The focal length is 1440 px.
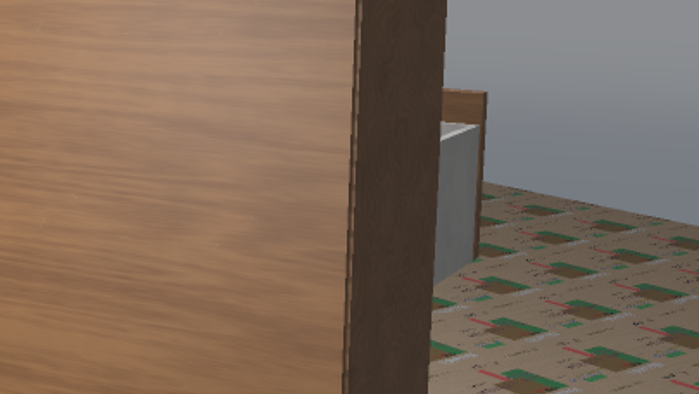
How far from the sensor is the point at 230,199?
109.1 centimetres

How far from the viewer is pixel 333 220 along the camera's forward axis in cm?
105.9

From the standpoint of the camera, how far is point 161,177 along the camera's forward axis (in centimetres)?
111.2

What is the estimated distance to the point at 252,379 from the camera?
111.0 cm

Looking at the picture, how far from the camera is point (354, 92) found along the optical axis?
1.040 meters

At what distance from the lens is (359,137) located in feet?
3.445

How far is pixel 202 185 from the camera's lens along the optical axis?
109.8cm

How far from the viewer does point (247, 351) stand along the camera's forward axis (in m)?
1.107
